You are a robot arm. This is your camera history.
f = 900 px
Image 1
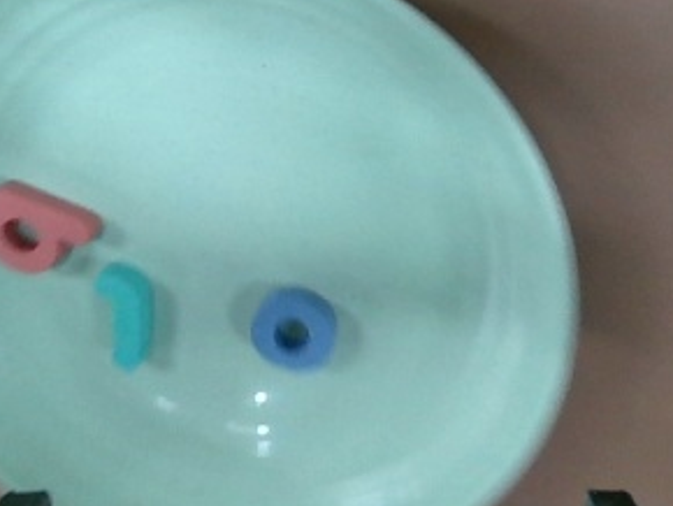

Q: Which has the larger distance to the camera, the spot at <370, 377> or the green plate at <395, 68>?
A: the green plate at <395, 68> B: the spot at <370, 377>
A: B
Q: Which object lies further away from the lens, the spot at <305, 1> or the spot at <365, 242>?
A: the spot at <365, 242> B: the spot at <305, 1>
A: A
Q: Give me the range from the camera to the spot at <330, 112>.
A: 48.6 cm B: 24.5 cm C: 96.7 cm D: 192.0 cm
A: B
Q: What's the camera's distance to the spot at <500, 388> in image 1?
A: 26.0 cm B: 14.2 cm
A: A
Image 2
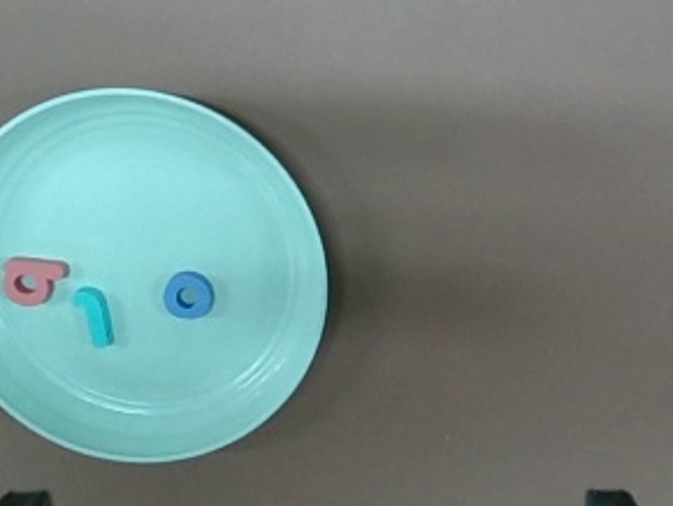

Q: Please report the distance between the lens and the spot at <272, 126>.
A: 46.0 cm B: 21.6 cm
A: A
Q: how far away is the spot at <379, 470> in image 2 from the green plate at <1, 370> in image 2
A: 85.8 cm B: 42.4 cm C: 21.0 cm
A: C
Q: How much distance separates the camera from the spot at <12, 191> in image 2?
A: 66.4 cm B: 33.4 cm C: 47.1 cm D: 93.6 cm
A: C
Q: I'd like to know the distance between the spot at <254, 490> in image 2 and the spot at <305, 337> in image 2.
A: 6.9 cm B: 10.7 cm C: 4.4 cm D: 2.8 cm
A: B
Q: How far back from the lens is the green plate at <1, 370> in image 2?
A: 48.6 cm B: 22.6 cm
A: A
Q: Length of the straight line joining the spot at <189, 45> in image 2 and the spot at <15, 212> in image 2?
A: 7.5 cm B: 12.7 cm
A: B
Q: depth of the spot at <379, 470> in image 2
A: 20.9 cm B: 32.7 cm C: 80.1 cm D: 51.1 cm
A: D
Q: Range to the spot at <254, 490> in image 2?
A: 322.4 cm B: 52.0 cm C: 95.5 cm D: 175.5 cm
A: B
